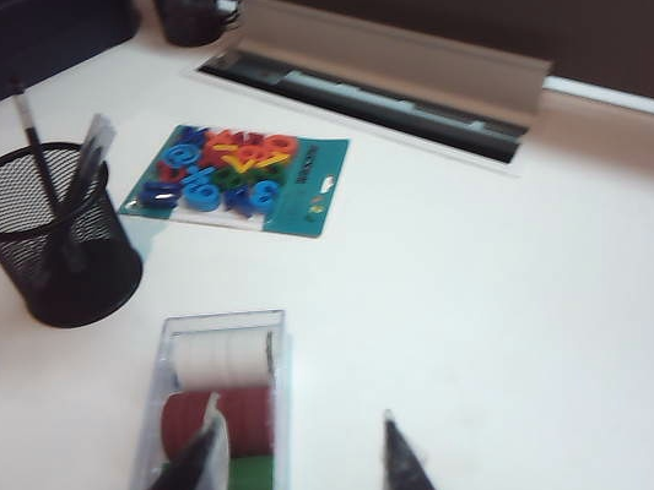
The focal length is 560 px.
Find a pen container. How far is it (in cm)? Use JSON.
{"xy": [69, 259], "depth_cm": 35.8}
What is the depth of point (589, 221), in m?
0.462
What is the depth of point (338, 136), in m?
0.550
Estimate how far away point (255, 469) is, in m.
0.286
